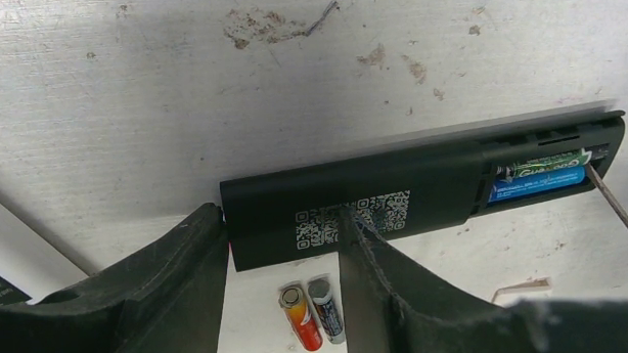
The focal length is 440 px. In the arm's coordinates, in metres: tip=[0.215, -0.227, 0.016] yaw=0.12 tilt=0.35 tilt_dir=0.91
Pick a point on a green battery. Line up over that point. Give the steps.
Green battery: pixel (577, 158)
Where the gripper would land: (281, 214)
Gap right in the image ≈ 0.112 m
Gap up in the image ≈ 0.006 m
Image right, in the arm's axes = (cos(yaw), sin(yaw)) = (cos(0.12), sin(0.12)) = (0.993, 0.120)
Image up, in the arm's axes = (-sin(yaw), cos(yaw)) = (-0.120, 0.993)
Move = gap right × image right + gap up × image up = 0.112 × (0.993, 0.120) + 0.006 × (-0.120, 0.993) = (0.110, 0.019) m
Goal = tip + move = (0.215, -0.227) + (0.110, 0.019) = (0.325, -0.208) m
Distance to move = √(0.110² + 0.019²) = 0.112 m
Lined up to begin with (within 0.02 m)? 0.112 ≥ 0.02, so no
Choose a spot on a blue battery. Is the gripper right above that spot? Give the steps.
Blue battery: pixel (538, 183)
Where the gripper would land: (281, 214)
Gap right in the image ≈ 0.099 m
Gap up in the image ≈ -0.004 m
Image right, in the arm's axes = (cos(yaw), sin(yaw)) = (cos(0.12), sin(0.12)) = (0.993, 0.120)
Image up, in the arm's axes = (-sin(yaw), cos(yaw)) = (-0.120, 0.993)
Move = gap right × image right + gap up × image up = 0.099 × (0.993, 0.120) + (-0.004) × (-0.120, 0.993) = (0.099, 0.008) m
Goal = tip + move = (0.215, -0.227) + (0.099, 0.008) = (0.314, -0.219) m
Distance to move = √(0.099² + 0.008²) = 0.099 m
Lined up (within 0.02 m)? 0.099 ≥ 0.02, so no
